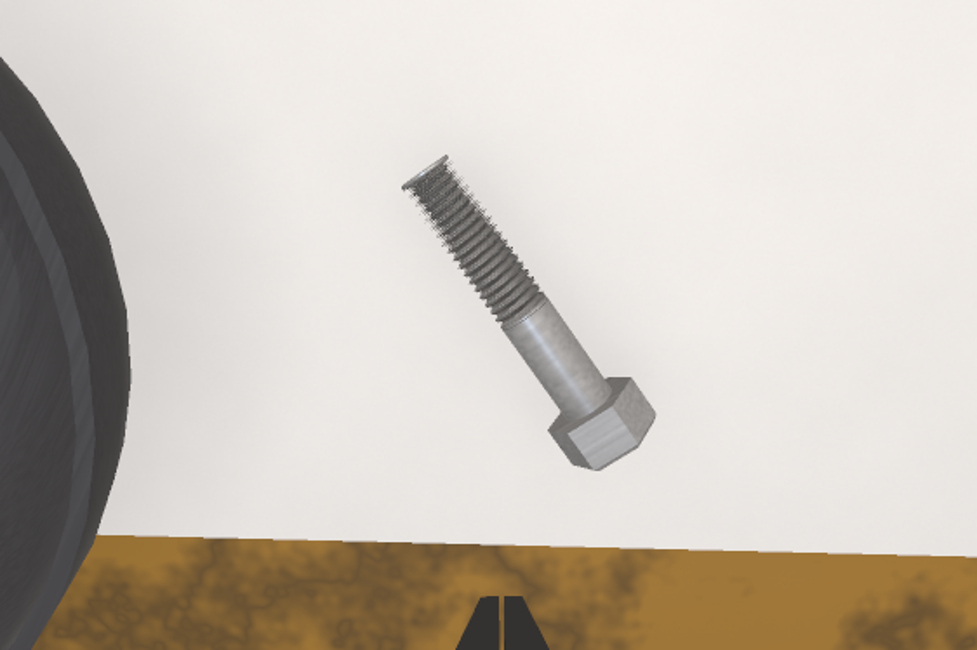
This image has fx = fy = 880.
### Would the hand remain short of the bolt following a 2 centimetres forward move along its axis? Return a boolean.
True

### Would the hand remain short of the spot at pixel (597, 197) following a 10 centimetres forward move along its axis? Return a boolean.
False

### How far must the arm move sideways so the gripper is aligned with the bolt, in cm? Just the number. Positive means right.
0.7

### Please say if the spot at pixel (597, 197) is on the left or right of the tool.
right

